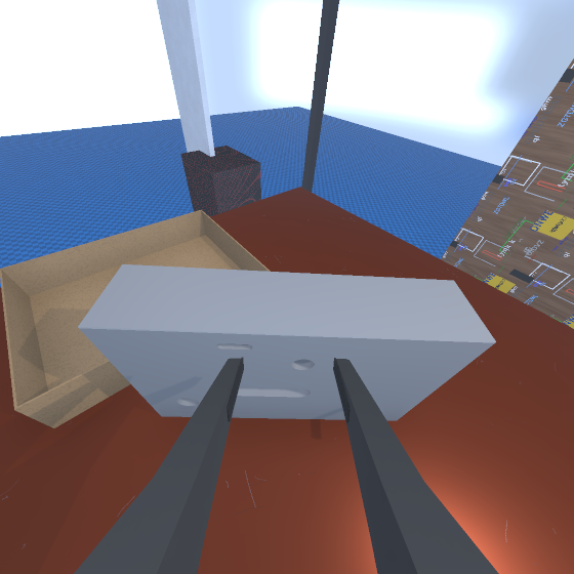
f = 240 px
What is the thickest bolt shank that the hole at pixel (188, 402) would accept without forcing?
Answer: ~0.7in
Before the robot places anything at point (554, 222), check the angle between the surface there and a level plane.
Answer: ~90°
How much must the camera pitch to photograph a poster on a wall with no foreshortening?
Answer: ~46°
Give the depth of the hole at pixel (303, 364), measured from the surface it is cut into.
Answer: ~0.2in
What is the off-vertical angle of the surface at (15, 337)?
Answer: ~0°
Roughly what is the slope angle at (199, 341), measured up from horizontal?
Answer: ~90°
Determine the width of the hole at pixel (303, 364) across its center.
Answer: ~0.6in
